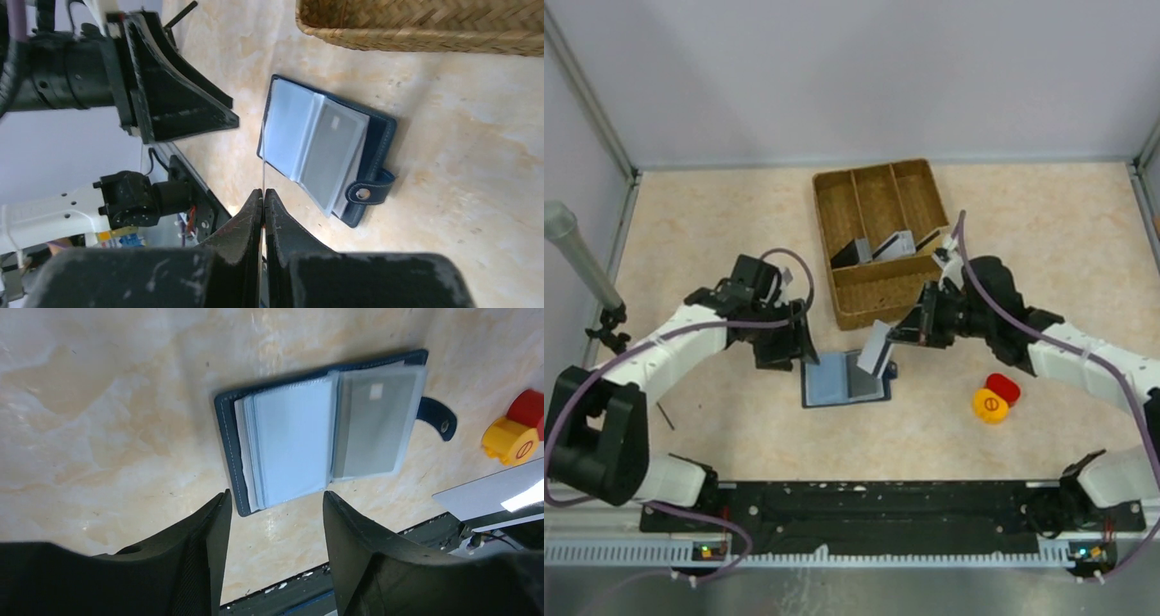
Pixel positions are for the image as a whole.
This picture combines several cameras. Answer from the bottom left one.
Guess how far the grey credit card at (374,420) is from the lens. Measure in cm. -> The distance between the camera and the grey credit card at (374,420) comes out to 20.8 centimeters.
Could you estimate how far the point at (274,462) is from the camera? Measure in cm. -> The point at (274,462) is at a depth of 19.4 centimeters.
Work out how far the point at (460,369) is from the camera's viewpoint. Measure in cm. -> In camera coordinates, the point at (460,369) has a depth of 24.1 centimeters.
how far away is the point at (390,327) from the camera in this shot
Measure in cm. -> The distance from the camera to the point at (390,327) is 18.8 centimeters.
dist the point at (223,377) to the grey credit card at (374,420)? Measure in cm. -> The 3D distance between the point at (223,377) and the grey credit card at (374,420) comes to 11.6 centimeters.
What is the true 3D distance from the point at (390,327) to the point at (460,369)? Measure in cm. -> The vector from the point at (390,327) to the point at (460,369) has a length of 10.0 centimeters.
